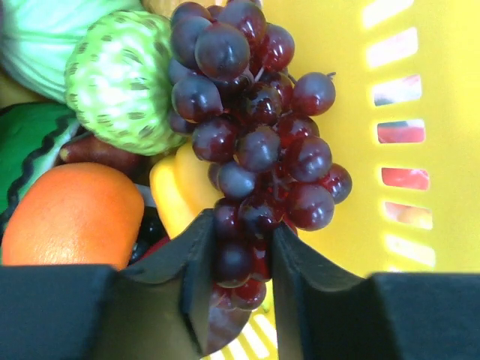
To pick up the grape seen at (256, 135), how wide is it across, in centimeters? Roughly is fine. 2
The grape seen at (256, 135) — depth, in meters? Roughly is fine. 0.11
